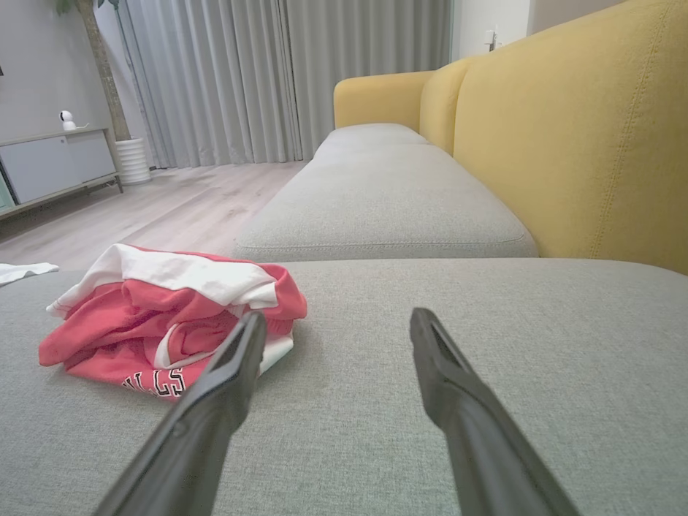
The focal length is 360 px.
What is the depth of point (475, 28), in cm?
224.8
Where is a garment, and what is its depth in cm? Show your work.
Location: (172, 322)
Opposite edges: (163, 396), (183, 252)
Span in the image = √((183 − 163)² + (396 − 252)²) = 145 px
Real span ≈ 9.9 cm
Distance from the camera = focal length × real span ÷ span in the image = 360 × 9.9 ÷ 145 = 24.6 cm
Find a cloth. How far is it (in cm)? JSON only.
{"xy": [201, 317], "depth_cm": 24.3}
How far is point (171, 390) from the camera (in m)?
0.228
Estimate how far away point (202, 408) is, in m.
0.074
